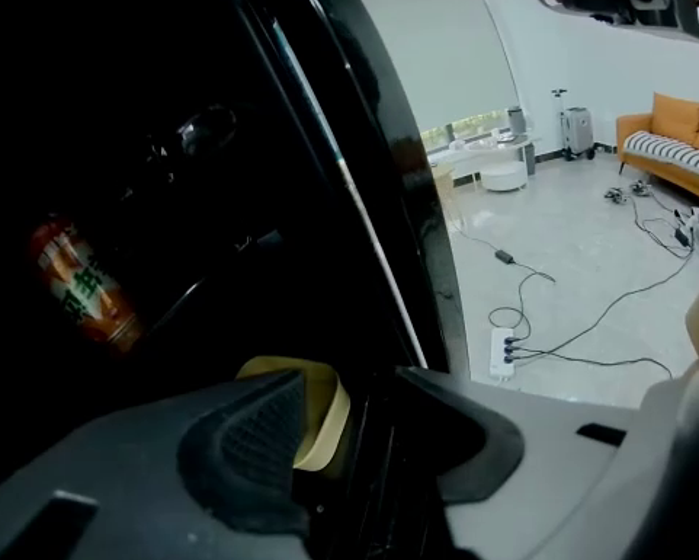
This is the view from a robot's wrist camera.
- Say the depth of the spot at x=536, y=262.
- 1.341 m
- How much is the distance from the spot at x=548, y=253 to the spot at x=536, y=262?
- 0.146 m
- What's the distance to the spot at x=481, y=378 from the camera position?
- 1.013 m
